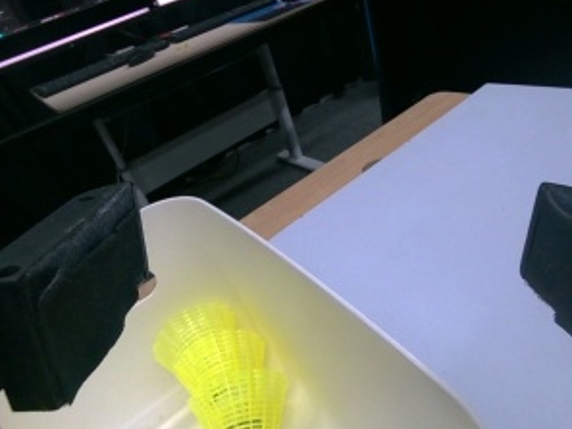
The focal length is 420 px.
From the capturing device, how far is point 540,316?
294 mm

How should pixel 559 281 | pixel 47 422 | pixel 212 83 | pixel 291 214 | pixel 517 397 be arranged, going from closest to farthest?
pixel 559 281, pixel 517 397, pixel 47 422, pixel 291 214, pixel 212 83

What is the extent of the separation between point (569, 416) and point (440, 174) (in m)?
0.296

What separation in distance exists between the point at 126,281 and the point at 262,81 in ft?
6.282

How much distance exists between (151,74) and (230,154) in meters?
1.196

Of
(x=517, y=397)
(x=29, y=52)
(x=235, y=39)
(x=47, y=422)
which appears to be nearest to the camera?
(x=517, y=397)

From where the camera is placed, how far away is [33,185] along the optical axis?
56.29 inches

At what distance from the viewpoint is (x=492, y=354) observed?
11.07 inches

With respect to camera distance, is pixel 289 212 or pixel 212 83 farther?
pixel 212 83

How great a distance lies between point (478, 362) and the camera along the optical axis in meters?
0.280

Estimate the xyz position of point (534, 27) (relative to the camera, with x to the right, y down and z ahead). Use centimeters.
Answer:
(60.0, -45.1, 97.7)

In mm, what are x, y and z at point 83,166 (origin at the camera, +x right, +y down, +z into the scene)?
(-720, -172, 1513)

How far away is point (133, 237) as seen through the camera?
0.092 meters

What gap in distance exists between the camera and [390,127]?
66.3 centimetres

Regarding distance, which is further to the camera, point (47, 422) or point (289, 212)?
point (289, 212)

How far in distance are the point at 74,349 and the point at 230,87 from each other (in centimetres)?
191.8

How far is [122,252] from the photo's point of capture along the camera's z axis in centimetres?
8.7

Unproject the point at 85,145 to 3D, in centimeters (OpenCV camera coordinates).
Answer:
(-70.3, -24.4, 149.3)

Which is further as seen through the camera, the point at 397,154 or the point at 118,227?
the point at 397,154

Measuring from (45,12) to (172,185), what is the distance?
899 mm

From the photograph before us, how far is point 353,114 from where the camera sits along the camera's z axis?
2326 mm

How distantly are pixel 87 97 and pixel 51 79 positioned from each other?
1.879 feet

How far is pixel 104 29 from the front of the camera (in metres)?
1.469
